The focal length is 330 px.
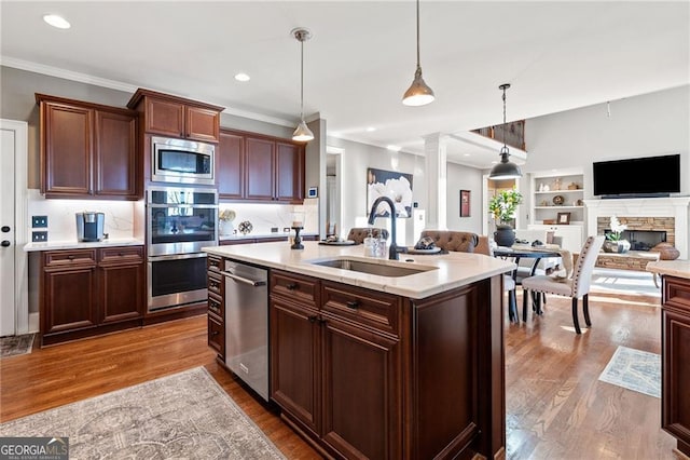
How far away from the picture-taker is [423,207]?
780 centimetres

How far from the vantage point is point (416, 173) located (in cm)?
779

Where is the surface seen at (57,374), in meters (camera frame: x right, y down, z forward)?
(-2.15, 1.08, 2.49)

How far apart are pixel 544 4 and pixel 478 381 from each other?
2.60 metres

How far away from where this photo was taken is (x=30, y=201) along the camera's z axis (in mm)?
3293

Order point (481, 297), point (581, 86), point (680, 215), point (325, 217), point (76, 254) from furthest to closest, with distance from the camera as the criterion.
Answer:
1. point (680, 215)
2. point (325, 217)
3. point (581, 86)
4. point (76, 254)
5. point (481, 297)

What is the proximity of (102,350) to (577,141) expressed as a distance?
9.84 meters

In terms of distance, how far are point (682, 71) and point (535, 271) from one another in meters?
2.59

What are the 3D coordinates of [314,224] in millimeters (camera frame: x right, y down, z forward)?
(-474, -91, 5125)

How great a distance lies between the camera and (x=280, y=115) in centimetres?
503

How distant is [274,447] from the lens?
5.53 ft

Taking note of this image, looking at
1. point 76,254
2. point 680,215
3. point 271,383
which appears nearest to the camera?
point 271,383

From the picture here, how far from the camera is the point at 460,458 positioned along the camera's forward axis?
60.1 inches

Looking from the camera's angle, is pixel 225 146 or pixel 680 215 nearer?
pixel 225 146

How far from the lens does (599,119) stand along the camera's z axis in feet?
25.3

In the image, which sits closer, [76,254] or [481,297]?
[481,297]

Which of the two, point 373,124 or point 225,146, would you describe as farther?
point 373,124

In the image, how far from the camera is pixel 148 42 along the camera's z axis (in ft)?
9.43

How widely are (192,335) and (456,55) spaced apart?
3716mm

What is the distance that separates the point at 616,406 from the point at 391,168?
5661 mm

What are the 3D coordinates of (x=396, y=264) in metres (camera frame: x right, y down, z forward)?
(0.28, 0.19, 1.84)

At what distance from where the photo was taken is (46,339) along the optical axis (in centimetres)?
301

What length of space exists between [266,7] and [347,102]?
2071 mm
